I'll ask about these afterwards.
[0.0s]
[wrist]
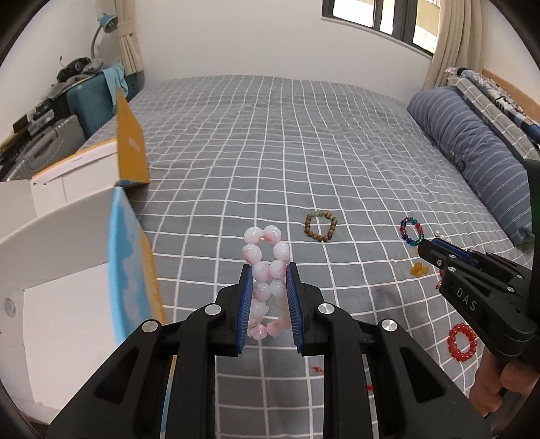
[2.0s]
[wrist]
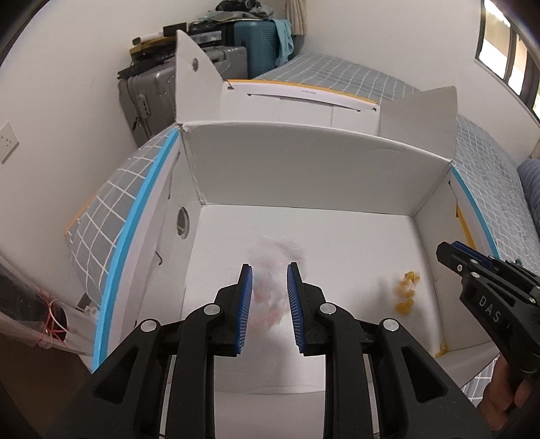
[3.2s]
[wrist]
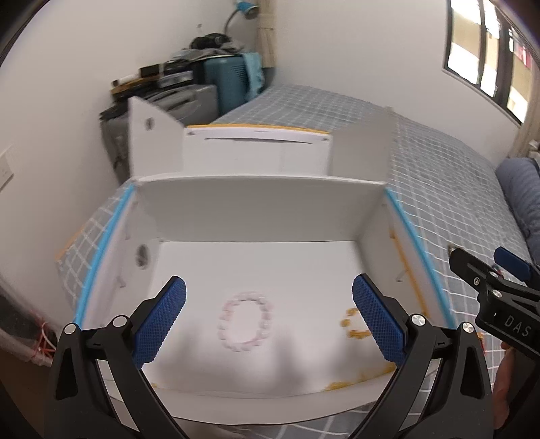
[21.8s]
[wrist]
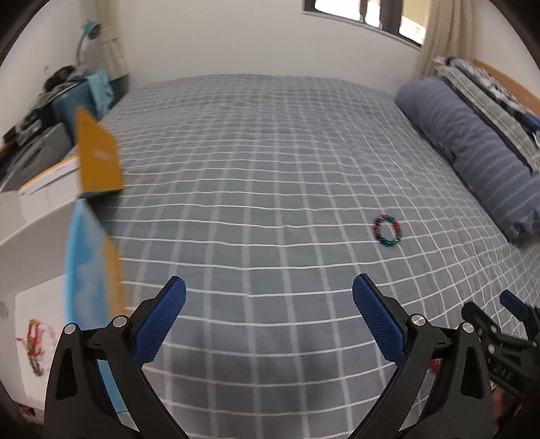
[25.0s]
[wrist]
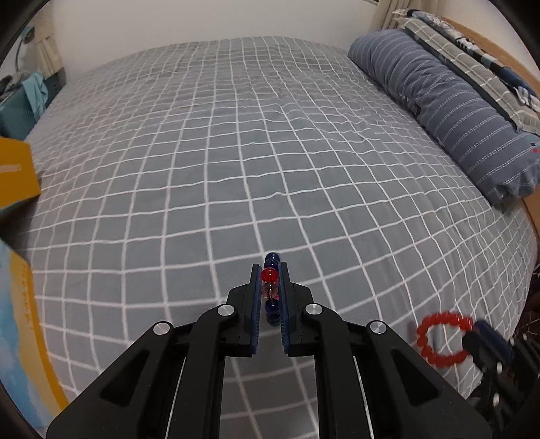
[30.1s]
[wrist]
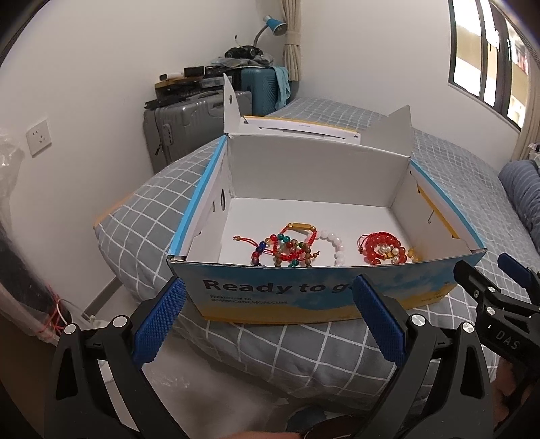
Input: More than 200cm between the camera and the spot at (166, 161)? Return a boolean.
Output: false
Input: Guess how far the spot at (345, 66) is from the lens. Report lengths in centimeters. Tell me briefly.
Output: About 95.4cm from the camera.
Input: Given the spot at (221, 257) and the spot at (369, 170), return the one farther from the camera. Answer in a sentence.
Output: My answer is the spot at (369, 170).
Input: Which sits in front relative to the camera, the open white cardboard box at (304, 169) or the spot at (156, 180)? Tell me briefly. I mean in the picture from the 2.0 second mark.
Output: The spot at (156, 180), by the look of it.
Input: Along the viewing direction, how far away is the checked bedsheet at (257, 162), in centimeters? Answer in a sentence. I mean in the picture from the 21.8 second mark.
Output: I'd estimate 43.4cm.
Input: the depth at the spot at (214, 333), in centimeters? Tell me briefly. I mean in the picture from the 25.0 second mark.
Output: Roughly 6.0cm from the viewpoint.
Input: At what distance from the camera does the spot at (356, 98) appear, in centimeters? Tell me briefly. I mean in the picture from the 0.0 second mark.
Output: Maybe 79.3cm.
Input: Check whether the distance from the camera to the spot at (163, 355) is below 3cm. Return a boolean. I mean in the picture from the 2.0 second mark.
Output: false
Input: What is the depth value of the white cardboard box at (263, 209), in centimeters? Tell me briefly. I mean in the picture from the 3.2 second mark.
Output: Roughly 26.9cm from the viewpoint.
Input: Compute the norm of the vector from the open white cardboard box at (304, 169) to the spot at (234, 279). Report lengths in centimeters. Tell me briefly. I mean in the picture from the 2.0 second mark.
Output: Approximately 14.0cm.
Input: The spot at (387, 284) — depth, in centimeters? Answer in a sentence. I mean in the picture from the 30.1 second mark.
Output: I'd estimate 15.1cm.
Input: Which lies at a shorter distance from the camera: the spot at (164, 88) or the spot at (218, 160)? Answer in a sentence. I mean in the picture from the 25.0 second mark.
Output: The spot at (218, 160) is in front.
